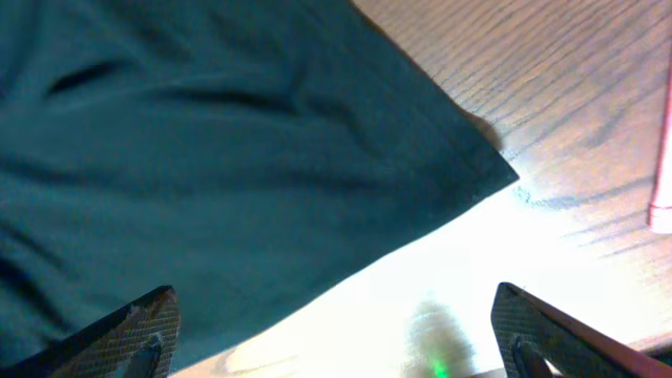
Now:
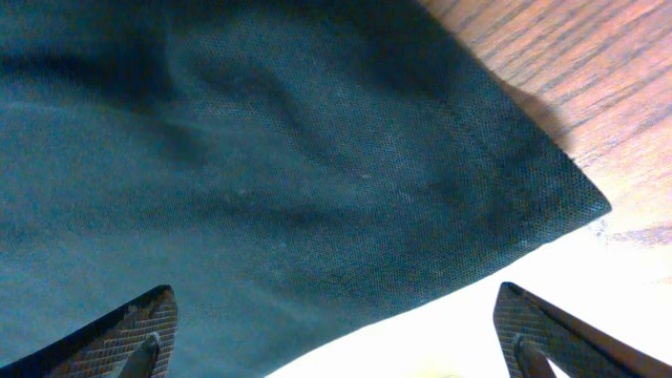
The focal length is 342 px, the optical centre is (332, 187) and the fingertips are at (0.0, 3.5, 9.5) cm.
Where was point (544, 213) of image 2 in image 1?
[484, 180]
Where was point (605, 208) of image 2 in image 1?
[515, 177]
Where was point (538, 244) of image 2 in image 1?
[481, 197]
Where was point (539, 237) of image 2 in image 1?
[481, 193]
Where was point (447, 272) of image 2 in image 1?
[435, 215]
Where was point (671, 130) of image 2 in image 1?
[557, 138]
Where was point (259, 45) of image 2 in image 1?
[340, 91]
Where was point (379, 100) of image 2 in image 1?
[399, 119]
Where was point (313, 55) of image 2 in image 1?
[366, 95]
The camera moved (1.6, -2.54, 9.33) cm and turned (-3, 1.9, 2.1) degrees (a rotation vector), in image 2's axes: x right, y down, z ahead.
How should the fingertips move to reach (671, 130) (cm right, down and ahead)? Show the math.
Match in image 1: (557, 138)
Lens distortion: small
Corrected for the turn = (557, 138) rotated by (3, -1.9, -2.1) degrees = (541, 113)
Parallax in x = 541 − 671 = -130 px
Pixels from centre = 541 − 332 = 209 px
Depth = (focal length × move right − pixels from centre × move ahead) / parallax = (342 × 1.6 − 209 × 9.33) / (-130) = (547.2 − 1949.97) / (-130) = -1402.77 / (-130) = 10.8 cm
Right of the camera = (x − centre x) × depth / focal length = (671 − 332) × 10.8 / 342 = 10.7 cm
Down from the camera = (y − centre y) × depth / focal length = (130 − 187) × 10.8 / 342 = -1.8 cm
From the fingertips = (right, down, depth) − fingertips = (10.7, -1.8, 10.8) − (0.0, 3.5, 9.5) = (10.7, -5.3, 1.3) cm
Between the fingers? no
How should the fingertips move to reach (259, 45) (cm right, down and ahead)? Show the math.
Match in image 1: (340, 91)
Lens distortion: small
Corrected for the turn = (340, 91) rotated by (3, -1.9, -2.1) degrees = (325, 71)
Parallax in x = 325 − 259 = 66 px
Pixels from centre = 325 − 332 = -7 px
Depth = (focal length × move right − pixels from centre × move ahead) / parallax = (342 × 1.6 − (-7) × 9.33) / 66 = (547.2 − (-65.31)) / 66 = 612.51 / 66 = 9.3 cm
Right of the camera = (x − centre x) × depth / focal length = (259 − 332) × 9.3 / 342 = -2.0 cm
Down from the camera = (y − centre y) × depth / focal length = (45 − 187) × 9.3 / 342 = -3.9 cm
From the fingertips = (right, down, depth) − fingertips = (-2.0, -3.9, 9.3) − (0.0, 3.5, 9.5) = (-2.0, -7.4, -0.2) cm
Between the fingers? no
